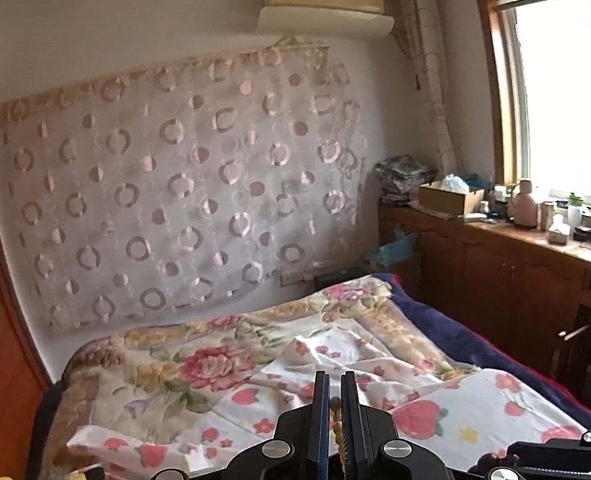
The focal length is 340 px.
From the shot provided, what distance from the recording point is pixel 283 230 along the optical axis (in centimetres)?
217.8

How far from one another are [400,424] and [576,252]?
1192mm

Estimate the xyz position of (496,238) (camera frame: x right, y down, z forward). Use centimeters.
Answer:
(93.7, -3.6, 141.7)

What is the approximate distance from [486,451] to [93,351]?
52.65 inches

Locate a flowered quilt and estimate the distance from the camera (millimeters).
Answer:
(201,362), 1107 millimeters

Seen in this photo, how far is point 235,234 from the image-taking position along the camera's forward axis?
2.088 meters

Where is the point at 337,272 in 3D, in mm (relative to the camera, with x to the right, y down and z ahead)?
(284, 218, 2283)

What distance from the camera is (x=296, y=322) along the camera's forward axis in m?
1.309

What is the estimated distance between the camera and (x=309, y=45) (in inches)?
77.68

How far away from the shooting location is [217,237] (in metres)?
2.052

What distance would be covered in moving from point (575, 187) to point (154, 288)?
8.271ft

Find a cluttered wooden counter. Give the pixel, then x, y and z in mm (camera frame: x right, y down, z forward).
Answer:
[559, 251], at (1058, 4, 1089)

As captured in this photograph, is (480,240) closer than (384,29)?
Yes

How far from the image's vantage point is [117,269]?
1.863 m

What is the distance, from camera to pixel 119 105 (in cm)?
169.3

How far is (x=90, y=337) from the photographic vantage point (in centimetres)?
184.6

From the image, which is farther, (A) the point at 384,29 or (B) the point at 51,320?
(A) the point at 384,29

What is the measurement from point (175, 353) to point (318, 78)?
178.5 cm
